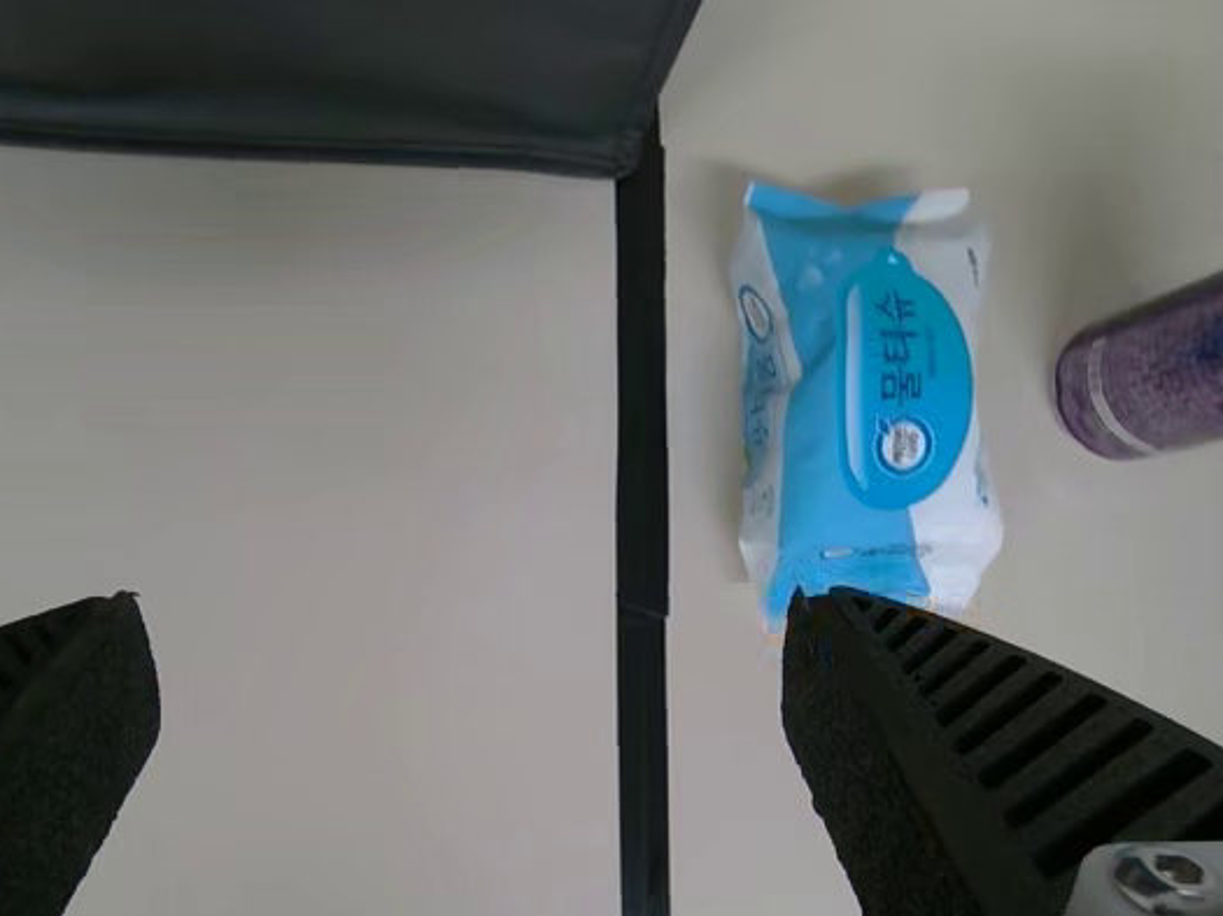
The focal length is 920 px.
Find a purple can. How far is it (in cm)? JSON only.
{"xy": [1177, 371], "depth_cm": 30.6}
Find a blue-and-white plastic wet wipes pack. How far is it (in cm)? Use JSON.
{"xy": [856, 301], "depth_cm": 29.4}
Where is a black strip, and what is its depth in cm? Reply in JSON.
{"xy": [639, 192], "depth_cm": 34.7}
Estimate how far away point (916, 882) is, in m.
0.078
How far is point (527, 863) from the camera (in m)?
0.326
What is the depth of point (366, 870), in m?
0.319
